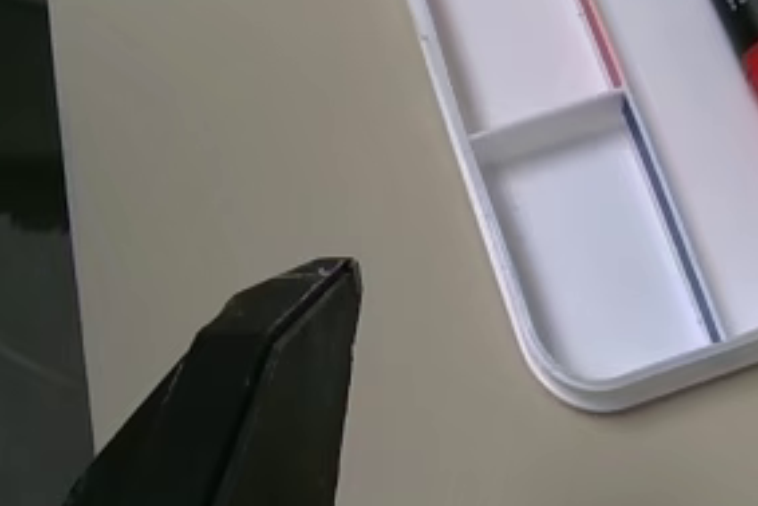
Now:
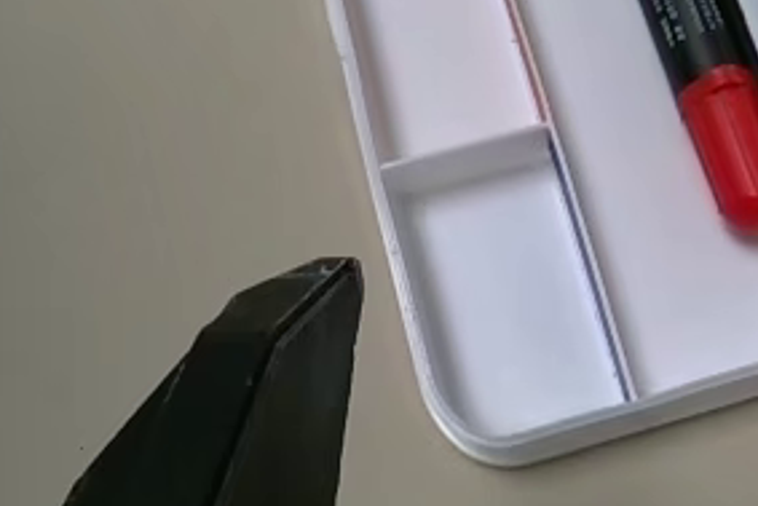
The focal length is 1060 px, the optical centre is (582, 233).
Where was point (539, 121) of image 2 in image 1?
[613, 87]
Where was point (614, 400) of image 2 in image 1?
[701, 343]
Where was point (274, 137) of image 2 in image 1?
[361, 117]
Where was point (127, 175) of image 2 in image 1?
[226, 159]
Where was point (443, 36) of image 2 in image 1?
[514, 13]
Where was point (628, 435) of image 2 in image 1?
[715, 377]
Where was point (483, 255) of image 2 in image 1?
[568, 215]
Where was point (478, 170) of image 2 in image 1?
[557, 136]
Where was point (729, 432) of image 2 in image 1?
out of view
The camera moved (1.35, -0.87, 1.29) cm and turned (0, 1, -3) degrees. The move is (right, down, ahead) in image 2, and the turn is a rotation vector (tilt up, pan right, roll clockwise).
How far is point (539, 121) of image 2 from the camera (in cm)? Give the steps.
Same point in image 1: (613, 87)
Lens distortion: small
Corrected for the turn = (613, 87) rotated by (0, -1, 3) degrees = (602, 88)
Disparity in x = 602 - 539 = 63 px
Pixels from centre = 602 - 582 = 20 px
Depth = (focal length · move right - pixels from centre · move ahead) / disparity = (1060 · 1.35 - 20 · 1.29) / 63 = (1431 - 25.8) / 63 = 1405.2 / 63 = 22.3 cm
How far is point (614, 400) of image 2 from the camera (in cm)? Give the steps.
Same point in image 1: (701, 343)
Lens distortion: small
Corrected for the turn = (701, 343) rotated by (0, -1, 3) degrees = (676, 348)
Disparity in x = 676 - 614 = 62 px
Pixels from centre = 676 - 582 = 94 px
Depth = (focal length · move right - pixels from centre · move ahead) / disparity = (1060 · 1.35 - 94 · 1.29) / 62 = (1431 - 121.26) / 62 = 1309.74 / 62 = 21.1 cm
